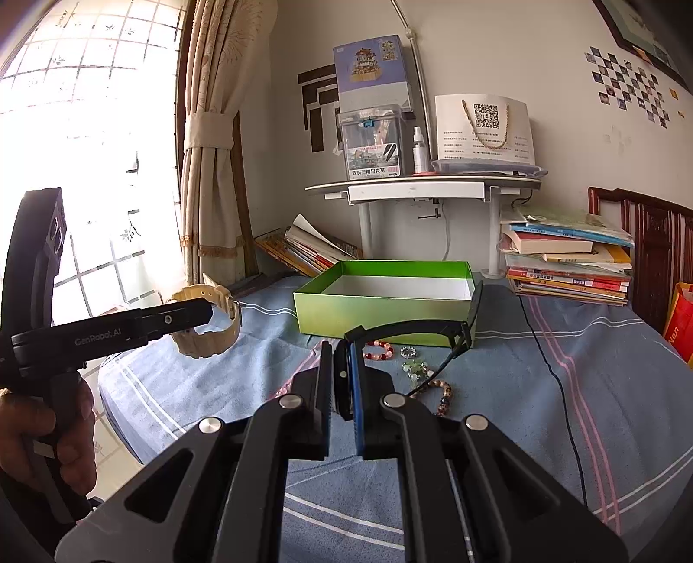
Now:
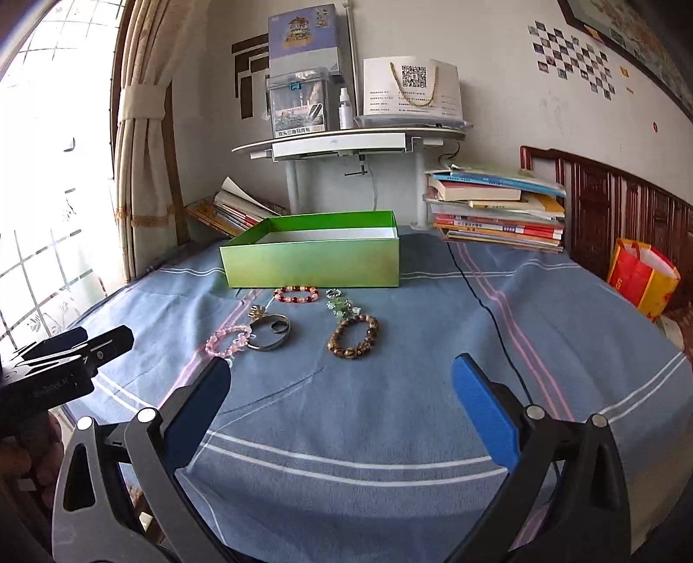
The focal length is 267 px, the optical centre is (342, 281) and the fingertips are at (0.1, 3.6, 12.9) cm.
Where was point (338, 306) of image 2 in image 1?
[413, 369]
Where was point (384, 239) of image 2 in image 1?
[460, 300]
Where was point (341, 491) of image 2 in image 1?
[398, 556]
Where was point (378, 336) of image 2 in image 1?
[451, 404]
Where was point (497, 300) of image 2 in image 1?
[566, 367]
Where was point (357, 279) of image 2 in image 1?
[432, 338]
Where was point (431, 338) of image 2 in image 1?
[501, 408]
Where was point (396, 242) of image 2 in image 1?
[475, 305]
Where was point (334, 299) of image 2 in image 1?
[409, 359]
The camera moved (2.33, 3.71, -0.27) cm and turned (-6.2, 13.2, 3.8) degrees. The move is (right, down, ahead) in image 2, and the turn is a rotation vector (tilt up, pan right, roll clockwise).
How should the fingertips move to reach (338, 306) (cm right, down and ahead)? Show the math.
Match in image 1: (413, 369)
Lens distortion: too large to triangulate
Depth by eye ~ 32.6 cm
Right of the camera = (x - centre x) * depth / focal length = (338 - 342) * 32.6 / 267 = -0.5 cm
Down from the camera = (y - centre y) * depth / focal length = (306 - 281) * 32.6 / 267 = 3.1 cm
From the fingertips = (right, down, depth) - fingertips = (-0.5, 3.1, 32.6) - (0.1, 3.6, 12.9) = (-0.6, -0.5, 19.7) cm
Between the fingers? no
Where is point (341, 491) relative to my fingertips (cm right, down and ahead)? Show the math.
Match in image 1: (398, 556)
Lens distortion: too large to triangulate
Depth by eye ~ 13.0 cm
Right of the camera ~ 0.0 cm
Down from the camera ~ 13.2 cm
From the fingertips = (right, down, depth) - fingertips = (0.0, 13.2, 13.0) - (0.1, 3.6, 12.9) = (-0.1, 9.6, 0.1) cm
Between the fingers? no
